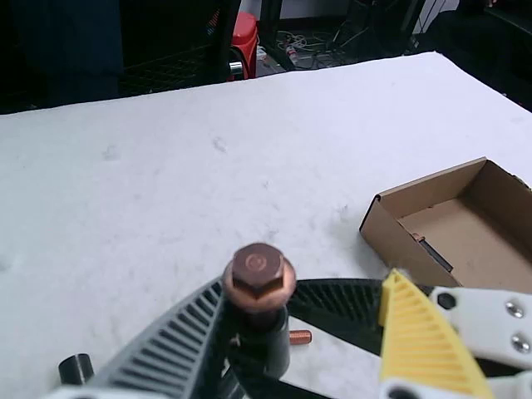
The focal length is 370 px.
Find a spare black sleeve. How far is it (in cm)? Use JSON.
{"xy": [76, 366], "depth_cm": 27.7}
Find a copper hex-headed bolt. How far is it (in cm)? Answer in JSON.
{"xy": [259, 277], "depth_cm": 11.3}
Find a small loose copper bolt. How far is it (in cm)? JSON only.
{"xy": [299, 337], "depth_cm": 31.4}
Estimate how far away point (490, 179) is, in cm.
45.4
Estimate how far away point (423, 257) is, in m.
0.346
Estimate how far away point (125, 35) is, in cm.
69.5
